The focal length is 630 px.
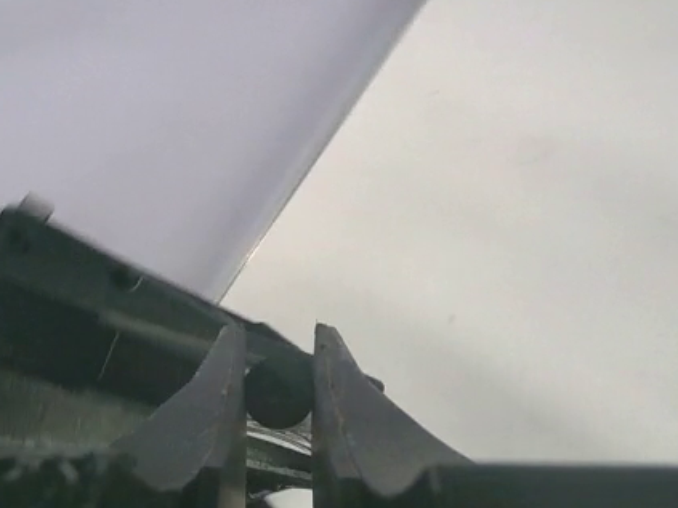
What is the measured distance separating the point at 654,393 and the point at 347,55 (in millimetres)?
588

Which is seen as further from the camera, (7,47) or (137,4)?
(137,4)

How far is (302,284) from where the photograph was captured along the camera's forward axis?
2.498 feet

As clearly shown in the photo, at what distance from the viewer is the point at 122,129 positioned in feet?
2.342

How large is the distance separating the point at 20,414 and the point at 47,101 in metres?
0.568

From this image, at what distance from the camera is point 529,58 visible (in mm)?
708

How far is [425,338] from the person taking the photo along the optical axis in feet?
2.113

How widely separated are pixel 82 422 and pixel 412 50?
73.2 cm

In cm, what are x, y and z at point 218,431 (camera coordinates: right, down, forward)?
(-1.6, 2.4, 8.3)

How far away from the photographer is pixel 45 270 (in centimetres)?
18.0

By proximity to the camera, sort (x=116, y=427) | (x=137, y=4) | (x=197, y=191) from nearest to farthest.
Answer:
(x=116, y=427)
(x=137, y=4)
(x=197, y=191)

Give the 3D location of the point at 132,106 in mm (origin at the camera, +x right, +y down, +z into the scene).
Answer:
(-240, -171, 710)

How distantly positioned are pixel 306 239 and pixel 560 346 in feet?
1.098

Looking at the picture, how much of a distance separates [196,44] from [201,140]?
119 mm

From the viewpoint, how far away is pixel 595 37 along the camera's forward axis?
0.674 m

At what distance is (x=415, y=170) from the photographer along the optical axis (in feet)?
2.403

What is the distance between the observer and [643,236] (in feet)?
1.868

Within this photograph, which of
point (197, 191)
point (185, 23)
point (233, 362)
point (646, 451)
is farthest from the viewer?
point (197, 191)

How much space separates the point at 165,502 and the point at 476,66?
0.761 m

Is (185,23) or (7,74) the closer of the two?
(7,74)

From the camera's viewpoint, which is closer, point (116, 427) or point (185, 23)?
point (116, 427)

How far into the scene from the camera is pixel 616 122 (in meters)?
0.625

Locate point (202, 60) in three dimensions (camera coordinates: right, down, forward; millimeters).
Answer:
(-164, -233, 744)
